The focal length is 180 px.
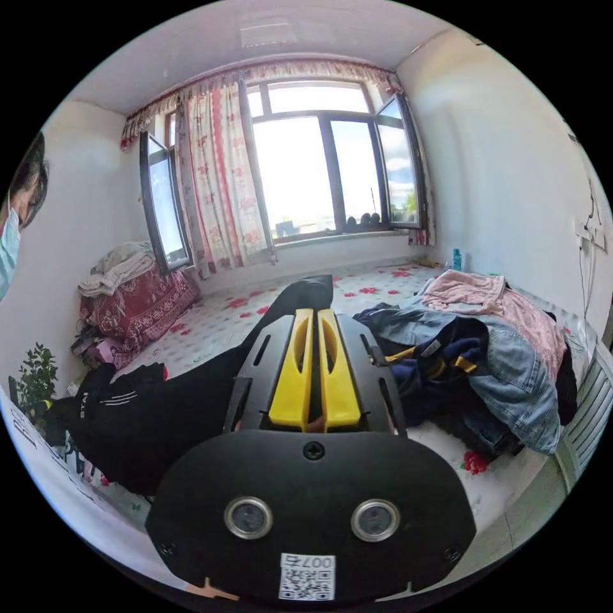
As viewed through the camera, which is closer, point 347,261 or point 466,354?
point 466,354

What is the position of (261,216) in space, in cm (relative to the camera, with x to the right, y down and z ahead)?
(-44.3, -92.1, 153.6)

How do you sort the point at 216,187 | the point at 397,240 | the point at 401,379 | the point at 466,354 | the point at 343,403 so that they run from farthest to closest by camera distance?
the point at 397,240
the point at 216,187
the point at 401,379
the point at 466,354
the point at 343,403

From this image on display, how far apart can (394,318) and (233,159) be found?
1.907 m

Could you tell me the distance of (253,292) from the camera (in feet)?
5.408

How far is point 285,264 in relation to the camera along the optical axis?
5.705 ft

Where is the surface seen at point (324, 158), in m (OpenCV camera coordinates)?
(0.182, -1.738, 1.573)

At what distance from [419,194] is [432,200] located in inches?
12.49

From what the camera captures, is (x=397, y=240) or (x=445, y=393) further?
(x=397, y=240)

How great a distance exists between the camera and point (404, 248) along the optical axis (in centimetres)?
184.8

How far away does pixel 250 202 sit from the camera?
4.795ft

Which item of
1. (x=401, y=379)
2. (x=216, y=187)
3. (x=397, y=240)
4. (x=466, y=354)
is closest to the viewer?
(x=466, y=354)

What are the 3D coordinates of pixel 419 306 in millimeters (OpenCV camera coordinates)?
(457, -30, 649)

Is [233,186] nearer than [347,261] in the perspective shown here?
Yes

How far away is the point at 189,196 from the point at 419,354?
6.926ft

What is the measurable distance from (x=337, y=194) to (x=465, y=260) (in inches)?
60.92

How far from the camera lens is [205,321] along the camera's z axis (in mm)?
1246

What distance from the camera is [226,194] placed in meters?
1.377

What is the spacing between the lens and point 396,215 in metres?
1.790

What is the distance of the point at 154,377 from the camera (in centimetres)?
64.0

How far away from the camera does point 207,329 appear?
1119 mm

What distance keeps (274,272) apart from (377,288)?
99.8cm

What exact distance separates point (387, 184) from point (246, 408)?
2475 millimetres
